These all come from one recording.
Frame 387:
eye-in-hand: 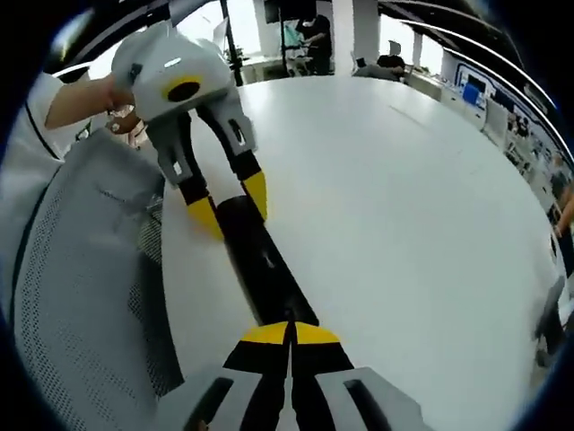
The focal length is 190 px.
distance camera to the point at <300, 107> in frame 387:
36.4 cm
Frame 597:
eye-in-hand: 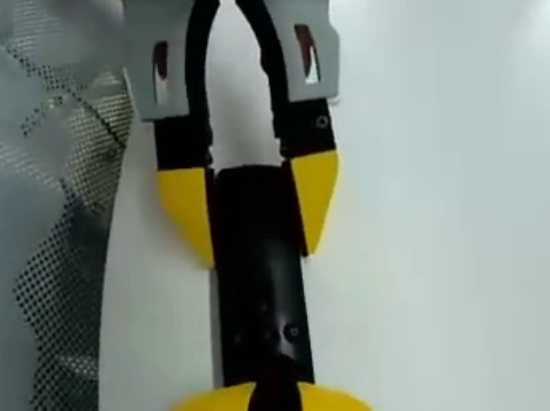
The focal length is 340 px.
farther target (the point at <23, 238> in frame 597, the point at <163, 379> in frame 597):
The point at <23, 238> in frame 597
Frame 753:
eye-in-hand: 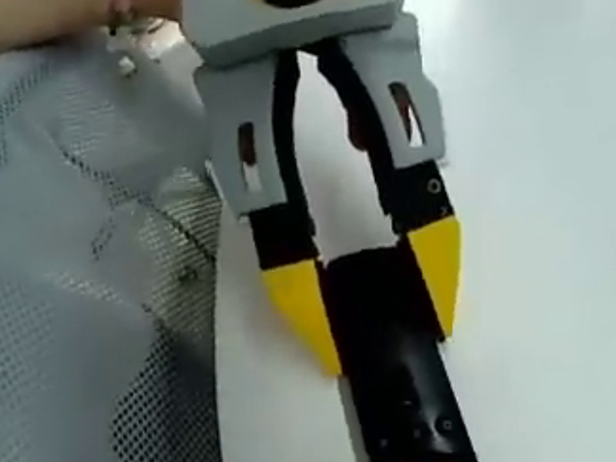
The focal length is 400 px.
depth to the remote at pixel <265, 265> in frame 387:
15.0 cm
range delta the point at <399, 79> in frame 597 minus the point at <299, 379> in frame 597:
10.3 cm
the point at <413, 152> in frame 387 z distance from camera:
25.4 cm
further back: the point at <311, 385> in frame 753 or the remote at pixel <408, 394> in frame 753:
The point at <311, 385> in frame 753
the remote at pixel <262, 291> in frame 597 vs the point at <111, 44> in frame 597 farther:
The point at <111, 44> in frame 597
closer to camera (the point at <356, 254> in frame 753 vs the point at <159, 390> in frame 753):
The point at <356, 254> in frame 753
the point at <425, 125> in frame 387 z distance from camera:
33.4 cm
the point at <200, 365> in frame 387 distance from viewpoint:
11.3 cm
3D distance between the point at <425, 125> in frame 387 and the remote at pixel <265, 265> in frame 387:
51.2 cm
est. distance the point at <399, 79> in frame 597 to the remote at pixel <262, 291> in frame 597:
18.4 cm
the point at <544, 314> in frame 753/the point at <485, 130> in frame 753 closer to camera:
The point at <544, 314> in frame 753
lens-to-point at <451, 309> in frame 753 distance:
14.5 cm
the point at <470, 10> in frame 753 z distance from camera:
38.4 cm
